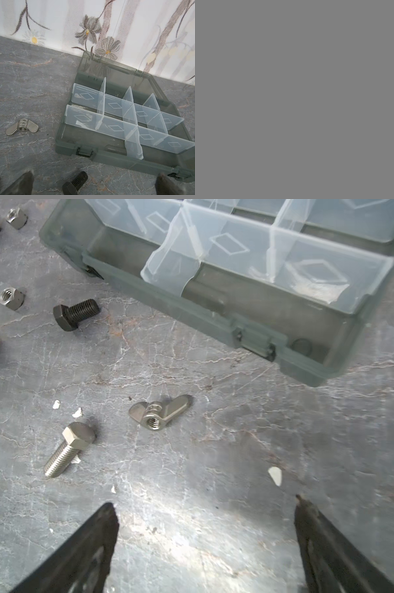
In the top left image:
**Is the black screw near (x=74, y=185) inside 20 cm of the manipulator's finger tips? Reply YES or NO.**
YES.

